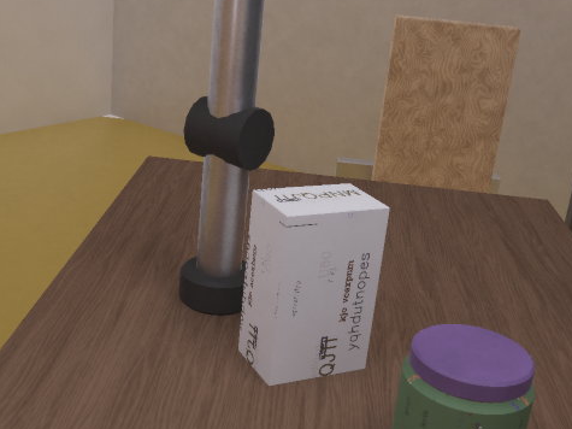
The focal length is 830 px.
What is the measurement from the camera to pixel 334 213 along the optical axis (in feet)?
2.142

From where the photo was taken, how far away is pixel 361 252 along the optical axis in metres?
0.680

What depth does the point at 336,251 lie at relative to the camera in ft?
2.189

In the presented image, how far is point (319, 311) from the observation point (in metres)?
0.681

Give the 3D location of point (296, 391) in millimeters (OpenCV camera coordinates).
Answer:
(9, 146, 683)

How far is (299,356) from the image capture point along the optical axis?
0.688 m

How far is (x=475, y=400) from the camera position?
52.1cm

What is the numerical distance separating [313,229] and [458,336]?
14.3 cm

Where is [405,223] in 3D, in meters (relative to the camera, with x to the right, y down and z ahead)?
(0.157, 0.012, 1.096)

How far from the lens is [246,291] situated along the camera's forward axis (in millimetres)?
711

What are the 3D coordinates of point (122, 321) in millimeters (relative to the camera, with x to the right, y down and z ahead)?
(-152, 99, 764)

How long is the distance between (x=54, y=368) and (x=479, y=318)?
42.5cm

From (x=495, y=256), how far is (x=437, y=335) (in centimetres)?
47.4

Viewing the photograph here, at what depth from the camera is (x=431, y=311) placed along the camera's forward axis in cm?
85.3

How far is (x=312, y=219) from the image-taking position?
645mm
